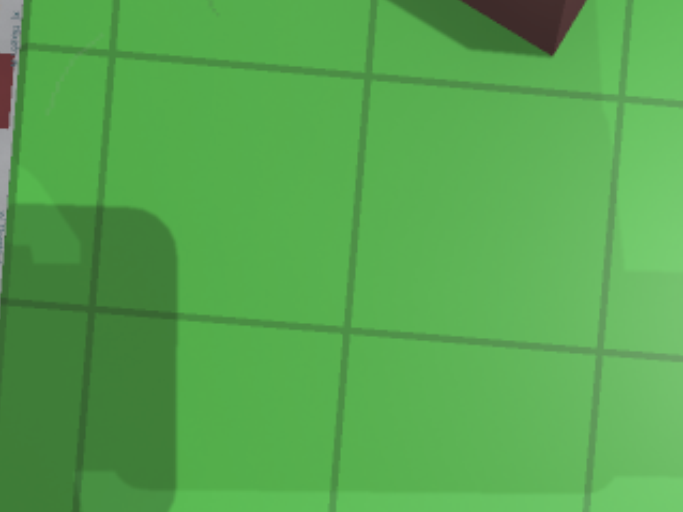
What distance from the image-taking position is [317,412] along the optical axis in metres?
0.156

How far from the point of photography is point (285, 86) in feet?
0.525

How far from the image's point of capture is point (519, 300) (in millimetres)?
154

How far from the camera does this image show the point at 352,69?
0.521ft

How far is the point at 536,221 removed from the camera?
0.505ft

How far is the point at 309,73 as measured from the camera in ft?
0.524

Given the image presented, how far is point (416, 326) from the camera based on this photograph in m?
0.155

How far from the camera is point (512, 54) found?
0.156 meters

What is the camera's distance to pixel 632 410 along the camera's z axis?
15.0cm
